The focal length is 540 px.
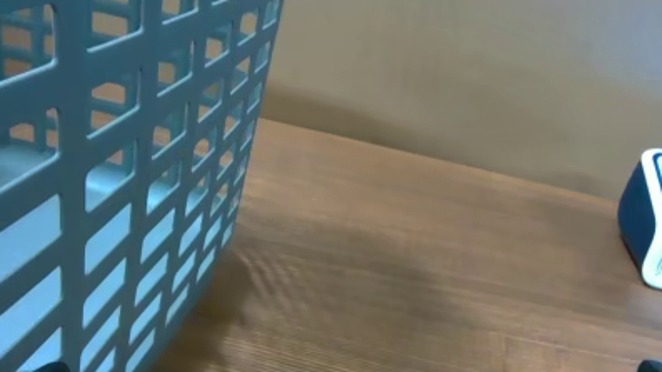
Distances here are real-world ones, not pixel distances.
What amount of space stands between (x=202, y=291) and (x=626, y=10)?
1.561 ft

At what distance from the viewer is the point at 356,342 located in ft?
1.139

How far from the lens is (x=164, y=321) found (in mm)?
266

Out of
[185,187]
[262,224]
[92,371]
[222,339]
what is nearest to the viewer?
[92,371]

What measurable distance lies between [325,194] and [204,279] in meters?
0.199

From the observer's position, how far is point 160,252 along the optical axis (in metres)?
0.222

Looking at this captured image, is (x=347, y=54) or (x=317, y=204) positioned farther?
(x=347, y=54)

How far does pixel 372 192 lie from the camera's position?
524 mm

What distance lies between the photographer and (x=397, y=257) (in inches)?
17.23

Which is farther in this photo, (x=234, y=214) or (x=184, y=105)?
(x=234, y=214)

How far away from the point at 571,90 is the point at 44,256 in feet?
1.803

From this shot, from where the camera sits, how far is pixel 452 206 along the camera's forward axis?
52.5cm

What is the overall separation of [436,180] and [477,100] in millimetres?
102

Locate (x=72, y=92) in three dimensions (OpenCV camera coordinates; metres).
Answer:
(-0.059, -0.021, 0.127)

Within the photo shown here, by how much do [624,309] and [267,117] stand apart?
421 millimetres

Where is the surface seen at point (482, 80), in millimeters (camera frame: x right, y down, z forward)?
(163, -113, 576)

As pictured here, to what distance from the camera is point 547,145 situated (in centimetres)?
59.4

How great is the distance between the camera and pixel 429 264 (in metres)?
0.435

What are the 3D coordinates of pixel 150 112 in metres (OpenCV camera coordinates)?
(-0.055, -0.022, 0.170)

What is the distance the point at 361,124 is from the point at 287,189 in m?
0.159

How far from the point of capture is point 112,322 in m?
0.200

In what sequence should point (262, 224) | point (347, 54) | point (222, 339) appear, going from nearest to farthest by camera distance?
point (222, 339)
point (262, 224)
point (347, 54)

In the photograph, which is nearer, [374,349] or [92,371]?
[92,371]
